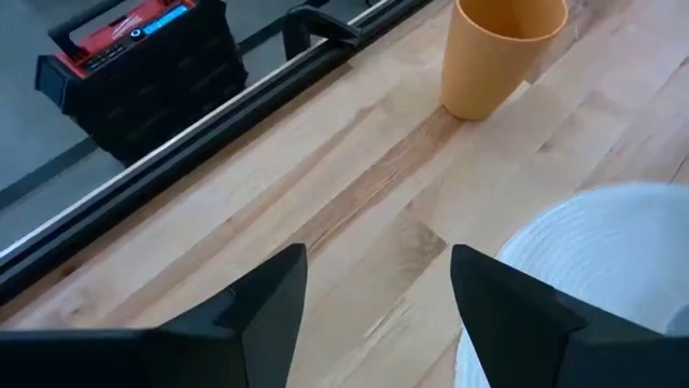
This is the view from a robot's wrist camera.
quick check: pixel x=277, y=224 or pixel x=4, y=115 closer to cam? pixel x=277, y=224
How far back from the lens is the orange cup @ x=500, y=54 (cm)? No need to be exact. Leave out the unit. 26
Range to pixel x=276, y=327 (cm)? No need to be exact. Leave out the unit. 8
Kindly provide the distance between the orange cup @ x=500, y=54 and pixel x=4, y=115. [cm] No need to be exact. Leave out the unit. 176
